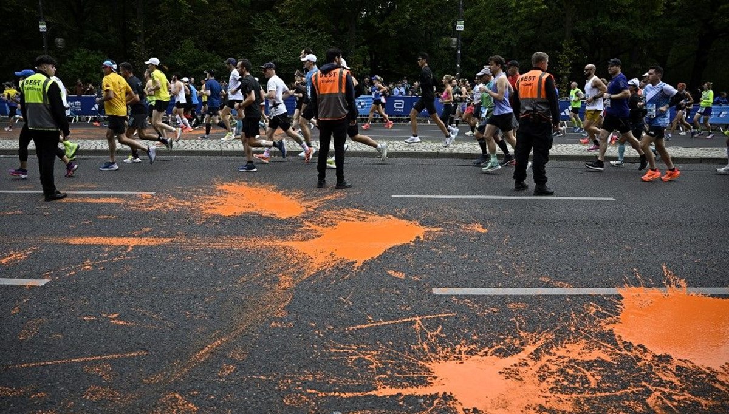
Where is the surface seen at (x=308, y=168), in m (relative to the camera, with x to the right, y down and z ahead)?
(-1.00, -0.69, 11.75)

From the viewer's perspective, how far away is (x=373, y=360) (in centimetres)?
380

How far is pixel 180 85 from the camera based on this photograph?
18.5m

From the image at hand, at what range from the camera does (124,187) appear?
9672 mm

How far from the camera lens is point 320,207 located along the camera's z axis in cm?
818

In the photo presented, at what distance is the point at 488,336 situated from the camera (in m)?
4.16

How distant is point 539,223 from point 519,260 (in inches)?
64.5

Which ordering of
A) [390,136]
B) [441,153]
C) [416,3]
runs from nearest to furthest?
1. [441,153]
2. [390,136]
3. [416,3]

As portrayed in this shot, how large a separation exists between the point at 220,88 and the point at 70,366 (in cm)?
1613

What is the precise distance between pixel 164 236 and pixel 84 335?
262 centimetres

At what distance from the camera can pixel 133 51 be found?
119 feet

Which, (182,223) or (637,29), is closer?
(182,223)

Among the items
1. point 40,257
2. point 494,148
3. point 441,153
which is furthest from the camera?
point 441,153

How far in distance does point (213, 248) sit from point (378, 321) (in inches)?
96.0

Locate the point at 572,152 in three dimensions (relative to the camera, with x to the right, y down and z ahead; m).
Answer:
(4.53, -1.20, 14.19)

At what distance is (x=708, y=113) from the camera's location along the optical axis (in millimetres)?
22453

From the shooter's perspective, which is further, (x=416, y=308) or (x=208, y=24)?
(x=208, y=24)

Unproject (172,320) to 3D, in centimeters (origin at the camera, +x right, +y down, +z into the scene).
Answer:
(-130, 77, 442)

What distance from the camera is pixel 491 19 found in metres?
40.0

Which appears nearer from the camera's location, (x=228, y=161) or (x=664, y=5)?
(x=228, y=161)

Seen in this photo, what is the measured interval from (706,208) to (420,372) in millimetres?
6280

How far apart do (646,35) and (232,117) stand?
2666cm

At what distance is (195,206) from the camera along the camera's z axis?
8258 mm
